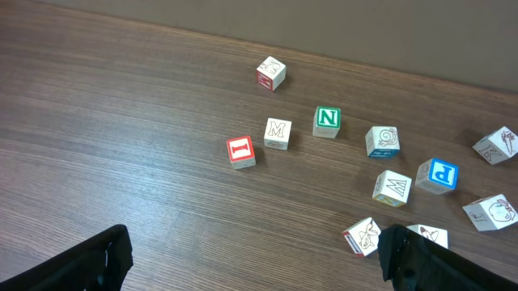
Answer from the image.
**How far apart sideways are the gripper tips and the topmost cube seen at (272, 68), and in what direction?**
1.8cm right

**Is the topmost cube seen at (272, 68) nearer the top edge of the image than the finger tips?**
yes

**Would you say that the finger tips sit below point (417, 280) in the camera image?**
no

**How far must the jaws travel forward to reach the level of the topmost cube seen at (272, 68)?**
30.8cm

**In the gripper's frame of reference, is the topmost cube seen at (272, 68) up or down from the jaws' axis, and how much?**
0.8cm up

